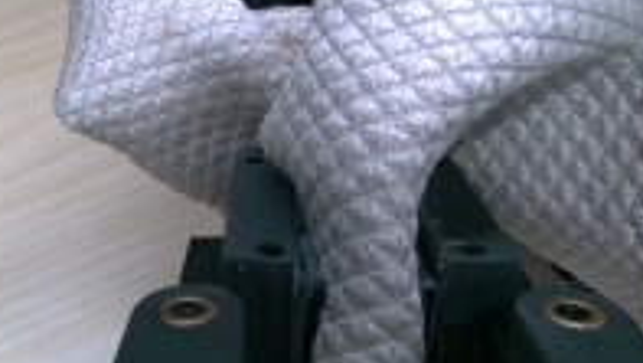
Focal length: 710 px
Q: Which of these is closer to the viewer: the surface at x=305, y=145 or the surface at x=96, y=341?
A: The surface at x=305, y=145
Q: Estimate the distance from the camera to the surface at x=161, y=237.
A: Approx. 233mm
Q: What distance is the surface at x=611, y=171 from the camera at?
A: Approx. 112mm
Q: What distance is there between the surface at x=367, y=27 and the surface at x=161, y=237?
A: Approx. 160mm
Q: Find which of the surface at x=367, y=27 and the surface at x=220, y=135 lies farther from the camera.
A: The surface at x=220, y=135
